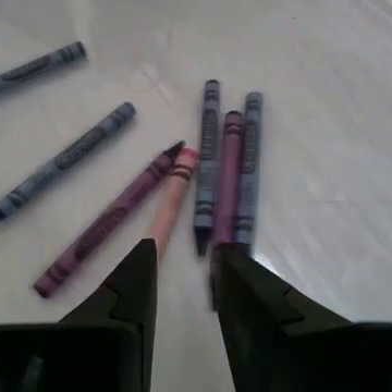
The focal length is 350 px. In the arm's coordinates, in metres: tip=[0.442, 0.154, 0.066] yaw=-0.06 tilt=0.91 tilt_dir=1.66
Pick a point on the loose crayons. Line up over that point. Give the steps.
Loose crayons: pixel (207, 163)
Spot straight below the gripper: (196, 287)
Error right in the image ≈ 0.009 m
Error up in the image ≈ 0.055 m
Image right, in the arm's axes = (cos(yaw), sin(yaw)) = (cos(-0.06), sin(-0.06)) = (0.998, -0.060)
Image up, in the arm's axes = (-sin(yaw), cos(yaw)) = (0.060, 0.998)
Move = error right × image right + error up × image up = 0.009 × (0.998, -0.060) + 0.055 × (0.060, 0.998) = (0.012, 0.054) m
Target = tip + move = (0.442, 0.154) + (0.012, 0.054) = (0.454, 0.208) m
Distance to move = √(0.012² + 0.054²) = 0.055 m
Lined up before the move (within 0.02 m)? 0.055 ≥ 0.02, so no
